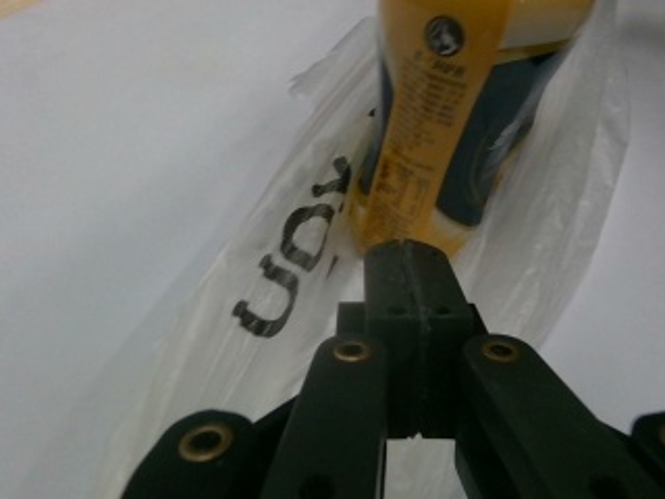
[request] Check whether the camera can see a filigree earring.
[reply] No.
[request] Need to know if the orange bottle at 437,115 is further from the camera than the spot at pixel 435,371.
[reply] Yes.
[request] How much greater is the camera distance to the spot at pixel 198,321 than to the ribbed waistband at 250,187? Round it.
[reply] Not visible.
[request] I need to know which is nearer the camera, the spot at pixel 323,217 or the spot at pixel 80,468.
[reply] The spot at pixel 80,468.
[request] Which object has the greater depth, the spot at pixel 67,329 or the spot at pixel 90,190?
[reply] The spot at pixel 90,190.
